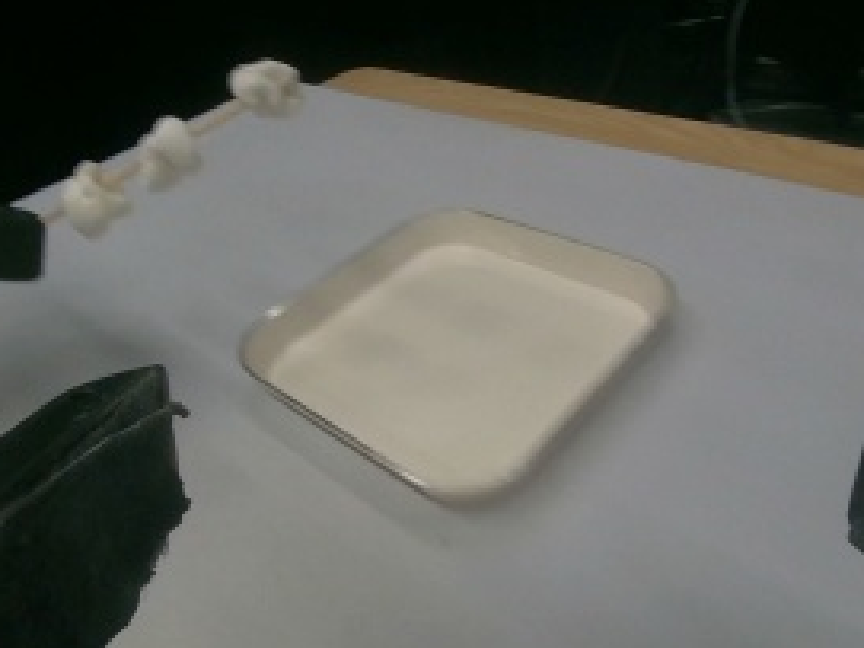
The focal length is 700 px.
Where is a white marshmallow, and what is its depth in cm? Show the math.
Location: (263, 84)
Edge pixels: (231, 89), (298, 89)
Span in the image = 298 - 231 = 67 px
Physical span ≈ 2.2 cm
Distance = focal length · physical span / span in the image = 700 · 2.2 / 67 = 23.0 cm
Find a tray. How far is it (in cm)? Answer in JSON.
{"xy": [454, 343], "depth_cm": 31.2}
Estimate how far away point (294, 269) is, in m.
0.38
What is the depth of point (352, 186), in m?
0.45
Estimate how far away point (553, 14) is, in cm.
131.7
